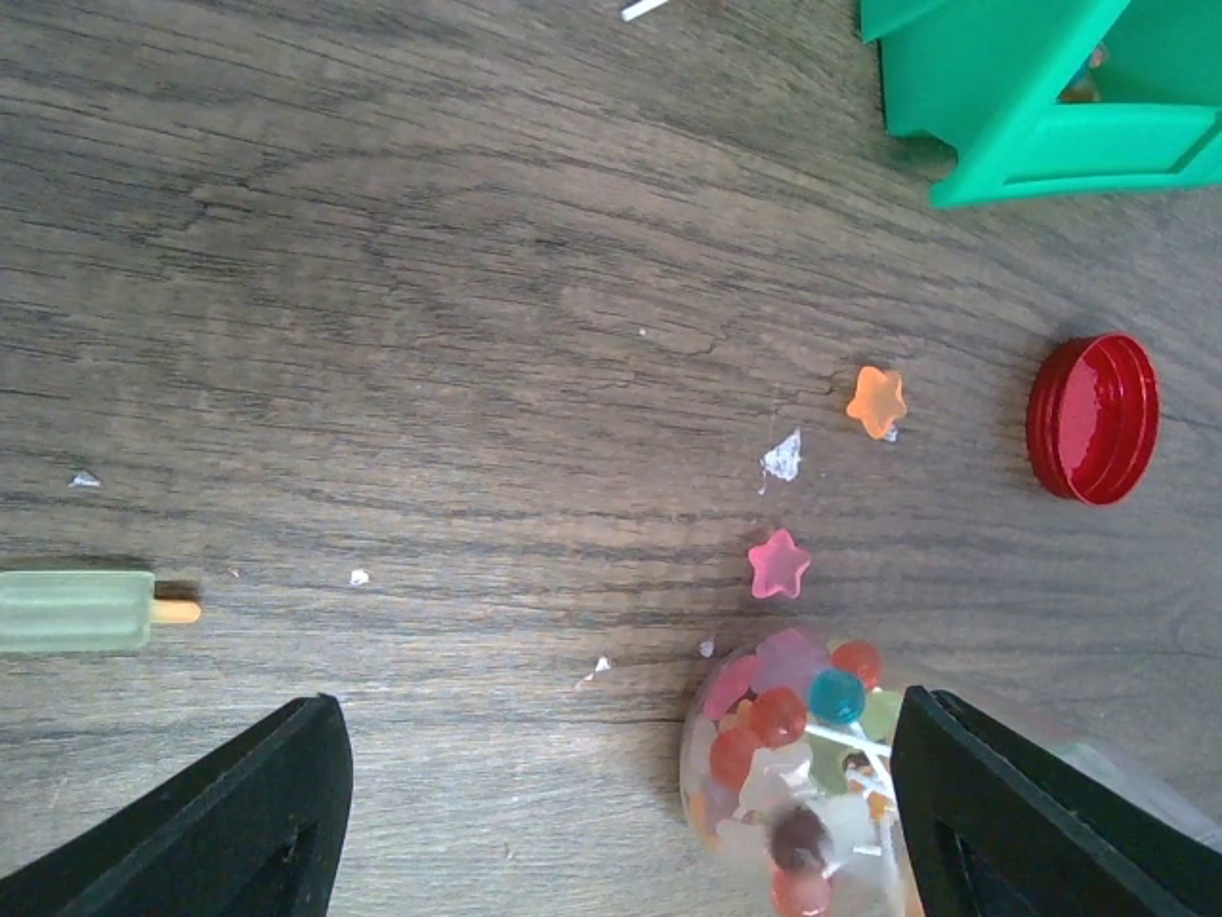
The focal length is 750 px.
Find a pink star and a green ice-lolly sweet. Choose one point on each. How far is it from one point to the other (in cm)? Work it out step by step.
Pink star: at (778, 562), depth ~ 22.0 cm
Green ice-lolly sweet: at (52, 610), depth ~ 13.9 cm
Gap in the image plane ~ 15.3 cm
Depth gap = 22.0 - 13.9 = 8.1 cm
Straight-line distance = sqrt(gap in the image plane**2 + depth gap**2) = sqrt(15.3**2 + 8.1**2) = 17.3 cm
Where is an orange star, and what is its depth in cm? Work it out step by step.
Pixel: (875, 405)
Edge pixels: (858, 419), (898, 375)
Size in pixels = sqrt((898 - 858)**2 + (419 - 375)**2) = 59 px
Physical size ~ 1.9 cm
Distance from the camera = focal length * physical size / size in pixels = 750 * 1.9 / 59 = 24.2 cm
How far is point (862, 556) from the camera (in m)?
0.240
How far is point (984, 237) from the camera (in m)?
0.252
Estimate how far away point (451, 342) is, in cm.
17.2
